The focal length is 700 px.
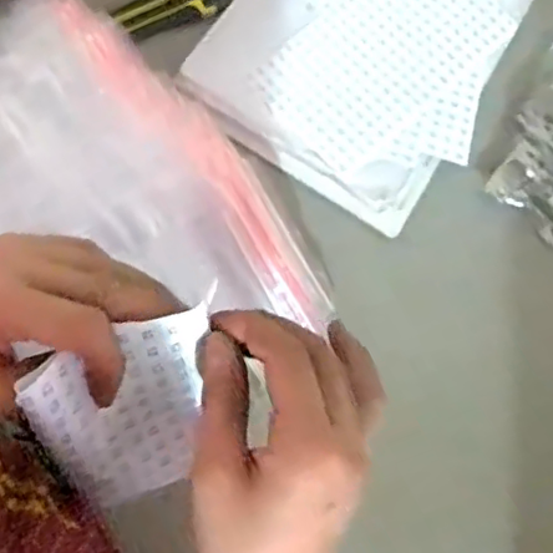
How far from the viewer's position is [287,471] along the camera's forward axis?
304 millimetres

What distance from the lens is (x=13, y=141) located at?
0.515 m

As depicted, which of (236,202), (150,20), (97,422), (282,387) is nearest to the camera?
(282,387)

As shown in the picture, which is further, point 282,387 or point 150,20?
point 150,20

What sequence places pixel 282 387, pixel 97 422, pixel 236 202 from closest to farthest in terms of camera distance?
pixel 282 387, pixel 97 422, pixel 236 202

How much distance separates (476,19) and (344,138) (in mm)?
181

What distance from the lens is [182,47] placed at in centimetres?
59.6

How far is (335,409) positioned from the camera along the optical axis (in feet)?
1.086

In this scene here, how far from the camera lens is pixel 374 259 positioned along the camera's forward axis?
59.7 cm

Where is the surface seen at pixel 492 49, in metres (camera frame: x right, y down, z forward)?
(0.190, -0.208, 0.658)

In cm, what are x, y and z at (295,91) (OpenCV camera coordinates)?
(1.5, -16.2, 60.6)

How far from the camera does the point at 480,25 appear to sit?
2.165ft

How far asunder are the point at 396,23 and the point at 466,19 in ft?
0.204

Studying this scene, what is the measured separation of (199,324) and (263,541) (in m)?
0.099

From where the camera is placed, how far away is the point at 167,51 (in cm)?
59.4

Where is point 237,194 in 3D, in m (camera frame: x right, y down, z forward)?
(-0.032, -0.064, 0.542)

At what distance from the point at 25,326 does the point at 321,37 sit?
428 mm

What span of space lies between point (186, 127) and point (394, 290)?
0.689 ft

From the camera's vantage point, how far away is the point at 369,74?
0.631 metres

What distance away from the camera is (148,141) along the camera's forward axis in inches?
21.10

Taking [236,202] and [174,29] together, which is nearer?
[236,202]

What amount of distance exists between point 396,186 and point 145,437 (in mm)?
317
